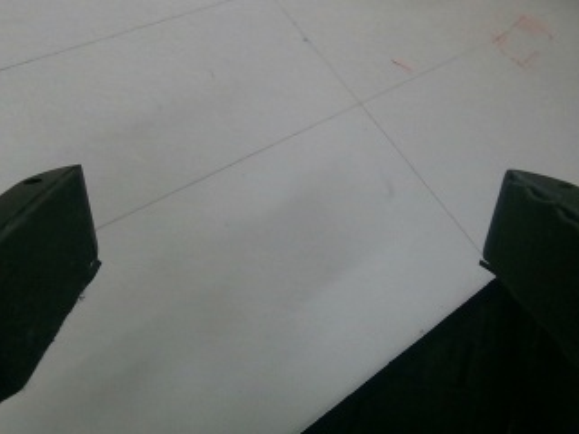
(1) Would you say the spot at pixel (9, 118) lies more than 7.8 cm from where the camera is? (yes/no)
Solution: Yes.
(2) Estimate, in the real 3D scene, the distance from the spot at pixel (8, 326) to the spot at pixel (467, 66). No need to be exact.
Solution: About 26 cm.
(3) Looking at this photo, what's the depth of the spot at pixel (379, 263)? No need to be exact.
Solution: About 18 cm.
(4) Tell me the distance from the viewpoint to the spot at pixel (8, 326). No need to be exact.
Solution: About 6 cm.
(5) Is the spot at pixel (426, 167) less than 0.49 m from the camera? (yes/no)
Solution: Yes.
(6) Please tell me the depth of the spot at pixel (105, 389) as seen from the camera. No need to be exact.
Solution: About 13 cm.
